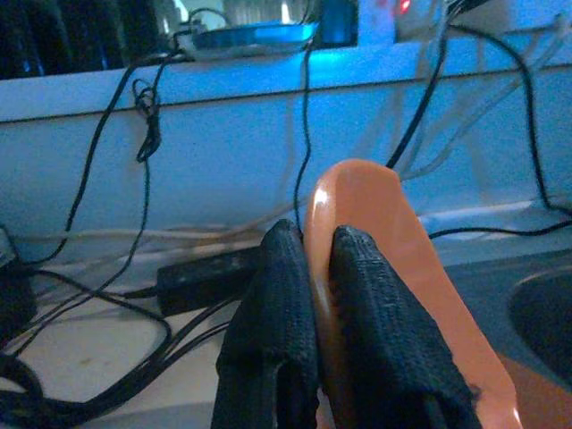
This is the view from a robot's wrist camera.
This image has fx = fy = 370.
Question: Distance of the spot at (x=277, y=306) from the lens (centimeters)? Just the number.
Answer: 6.4

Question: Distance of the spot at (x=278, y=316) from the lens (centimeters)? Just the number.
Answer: 6.3

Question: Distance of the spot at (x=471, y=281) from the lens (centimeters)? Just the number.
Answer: 37.4

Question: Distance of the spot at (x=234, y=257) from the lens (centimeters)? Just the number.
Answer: 40.1

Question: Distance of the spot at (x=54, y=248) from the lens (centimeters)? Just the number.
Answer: 39.0

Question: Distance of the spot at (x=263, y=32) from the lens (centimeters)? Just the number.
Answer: 31.1

